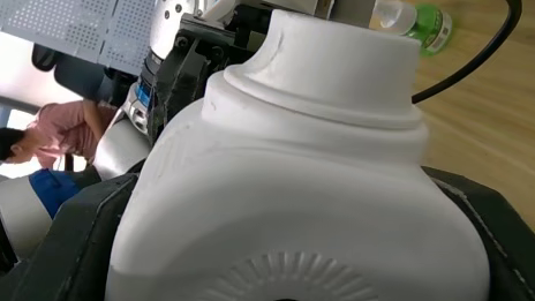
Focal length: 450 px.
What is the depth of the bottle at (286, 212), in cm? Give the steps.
True span ≈ 5.0 cm
Opposite edges: (125, 212), (461, 212)
Span in the image = 461 - 125 = 336 px
Distance = focal length * true span / span in the image = 450 * 5.0 / 336 = 6.7 cm
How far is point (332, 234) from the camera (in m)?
0.063
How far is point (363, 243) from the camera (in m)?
0.063
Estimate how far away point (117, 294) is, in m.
0.064
